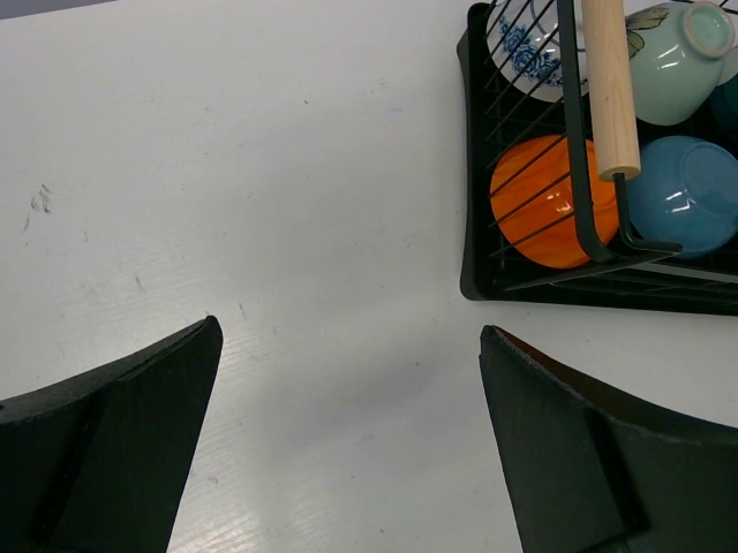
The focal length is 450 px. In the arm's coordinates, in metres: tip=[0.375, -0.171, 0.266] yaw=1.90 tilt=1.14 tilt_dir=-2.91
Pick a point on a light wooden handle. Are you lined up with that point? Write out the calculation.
Light wooden handle: at (608, 63)
Spot straight below the gripper: (302, 368)
Gap right in the image ≈ 0.126 m
Gap up in the image ≈ 0.136 m
Image right, in the arm's axes = (cos(yaw), sin(yaw)) = (cos(1.90), sin(1.90)) = (-0.323, 0.946)
Image up, in the arm's axes = (-sin(yaw), cos(yaw)) = (-0.946, -0.323)
Move = gap right × image right + gap up × image up = 0.126 × (-0.323, 0.946) + 0.136 × (-0.946, -0.323) = (-0.169, 0.075) m
Goal = tip + move = (0.375, -0.171) + (-0.169, 0.075) = (0.206, -0.096) m
Length of the move = √((-0.169)² + 0.075²) = 0.185 m
Lined up (within 0.02 m)? 0.185 ≥ 0.02, so no
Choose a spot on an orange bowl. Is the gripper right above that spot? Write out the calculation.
Orange bowl: at (555, 248)
Spot straight below the gripper: (302, 368)
Gap right in the image ≈ 0.191 m
Gap up in the image ≈ 0.094 m
Image right, in the arm's axes = (cos(yaw), sin(yaw)) = (cos(1.90), sin(1.90)) = (-0.323, 0.946)
Image up, in the arm's axes = (-sin(yaw), cos(yaw)) = (-0.946, -0.323)
Move = gap right × image right + gap up × image up = 0.191 × (-0.323, 0.946) + 0.094 × (-0.946, -0.323) = (-0.151, 0.150) m
Goal = tip + move = (0.375, -0.171) + (-0.151, 0.150) = (0.224, -0.021) m
Length of the move = √((-0.151)² + 0.150²) = 0.213 m
Lined up (within 0.02 m)? 0.213 ≥ 0.02, so no
